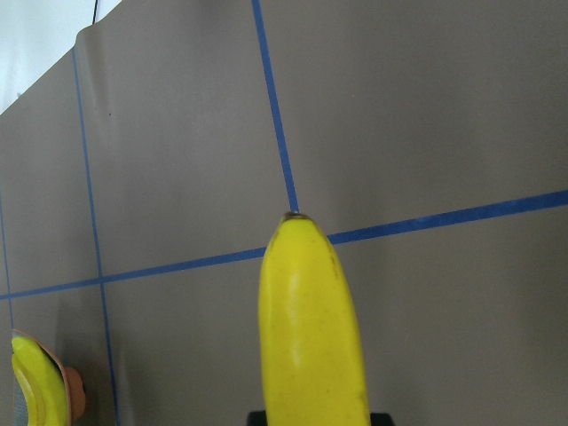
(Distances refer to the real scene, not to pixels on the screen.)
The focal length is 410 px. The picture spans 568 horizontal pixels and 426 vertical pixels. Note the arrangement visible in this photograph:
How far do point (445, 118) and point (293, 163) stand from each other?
153mm

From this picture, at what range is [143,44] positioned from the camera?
56.8 cm

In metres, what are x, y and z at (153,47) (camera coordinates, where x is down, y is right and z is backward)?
(-0.222, -0.176, -0.554)

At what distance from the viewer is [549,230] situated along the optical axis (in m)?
0.283

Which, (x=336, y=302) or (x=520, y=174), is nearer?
(x=336, y=302)

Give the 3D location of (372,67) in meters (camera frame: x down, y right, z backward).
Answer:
(-0.127, 0.078, -0.361)

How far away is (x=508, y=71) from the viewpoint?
0.296 m

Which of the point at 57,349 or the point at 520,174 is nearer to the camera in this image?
the point at 520,174

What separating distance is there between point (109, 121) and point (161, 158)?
0.145 m

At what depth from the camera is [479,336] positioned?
31.2 cm

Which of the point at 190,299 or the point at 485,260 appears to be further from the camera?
the point at 190,299

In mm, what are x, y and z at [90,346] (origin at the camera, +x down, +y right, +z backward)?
(225, -324, -682)

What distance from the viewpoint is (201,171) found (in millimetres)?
500

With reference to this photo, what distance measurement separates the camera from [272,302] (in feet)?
0.511

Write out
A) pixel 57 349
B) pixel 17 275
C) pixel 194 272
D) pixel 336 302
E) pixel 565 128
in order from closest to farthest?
1. pixel 336 302
2. pixel 565 128
3. pixel 194 272
4. pixel 57 349
5. pixel 17 275

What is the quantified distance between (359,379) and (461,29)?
28.5 centimetres

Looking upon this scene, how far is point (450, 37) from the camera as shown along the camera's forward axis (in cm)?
32.0

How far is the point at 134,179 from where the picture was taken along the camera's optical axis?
590 millimetres

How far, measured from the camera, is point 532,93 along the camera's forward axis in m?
0.287

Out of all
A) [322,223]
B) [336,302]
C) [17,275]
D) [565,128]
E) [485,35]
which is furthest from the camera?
[17,275]

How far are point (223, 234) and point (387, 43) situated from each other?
267 millimetres

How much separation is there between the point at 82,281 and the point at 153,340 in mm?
208

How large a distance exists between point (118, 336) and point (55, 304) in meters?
0.216
